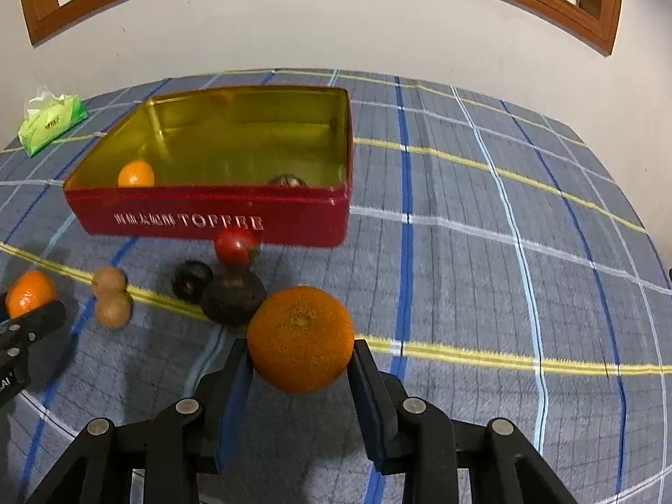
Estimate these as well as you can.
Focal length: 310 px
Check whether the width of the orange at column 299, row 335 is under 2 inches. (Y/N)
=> Y
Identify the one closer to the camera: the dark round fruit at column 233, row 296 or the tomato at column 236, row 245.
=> the dark round fruit
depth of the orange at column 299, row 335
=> around 4.0 inches
